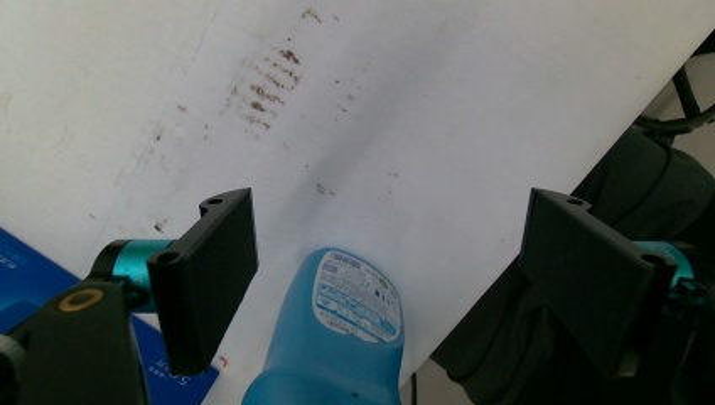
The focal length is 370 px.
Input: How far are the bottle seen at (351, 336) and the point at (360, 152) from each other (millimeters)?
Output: 143 millimeters.
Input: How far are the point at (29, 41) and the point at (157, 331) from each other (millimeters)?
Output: 258 millimeters.
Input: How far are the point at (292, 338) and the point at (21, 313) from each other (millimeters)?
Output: 230 millimeters.
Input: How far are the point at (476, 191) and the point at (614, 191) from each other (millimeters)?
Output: 185 millimeters.
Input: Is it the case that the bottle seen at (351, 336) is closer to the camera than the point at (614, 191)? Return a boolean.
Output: True
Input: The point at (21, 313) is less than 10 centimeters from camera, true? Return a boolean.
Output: False
